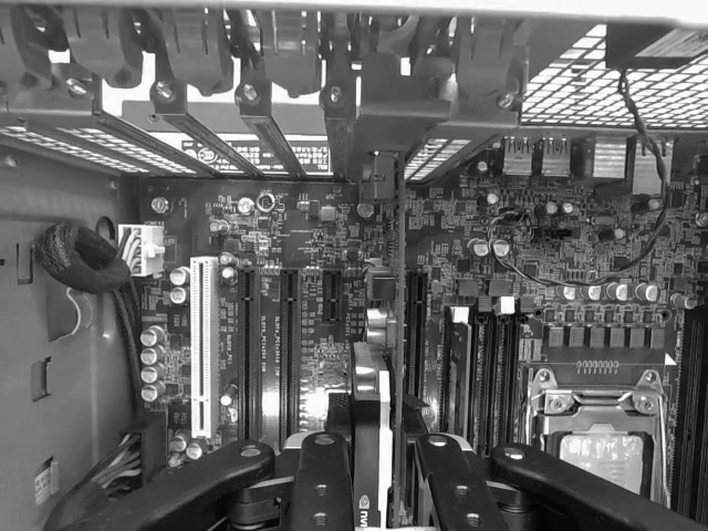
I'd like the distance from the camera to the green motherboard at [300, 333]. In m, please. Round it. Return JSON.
{"result_m": 0.22}
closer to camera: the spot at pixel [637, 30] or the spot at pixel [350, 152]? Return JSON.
{"result": "spot at pixel [637, 30]"}
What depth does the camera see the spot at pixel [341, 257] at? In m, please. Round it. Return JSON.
{"result_m": 0.22}
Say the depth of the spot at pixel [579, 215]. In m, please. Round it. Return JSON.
{"result_m": 0.22}
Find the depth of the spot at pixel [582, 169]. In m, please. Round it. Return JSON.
{"result_m": 0.20}
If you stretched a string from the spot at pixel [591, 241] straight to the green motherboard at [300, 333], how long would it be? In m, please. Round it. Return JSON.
{"result_m": 0.15}
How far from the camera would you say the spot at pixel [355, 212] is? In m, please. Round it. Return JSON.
{"result_m": 0.21}
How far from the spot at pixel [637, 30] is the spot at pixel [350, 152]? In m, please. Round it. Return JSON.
{"result_m": 0.08}
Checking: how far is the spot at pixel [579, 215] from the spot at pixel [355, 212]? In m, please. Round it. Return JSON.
{"result_m": 0.11}
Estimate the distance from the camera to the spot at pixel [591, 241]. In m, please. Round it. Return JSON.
{"result_m": 0.22}
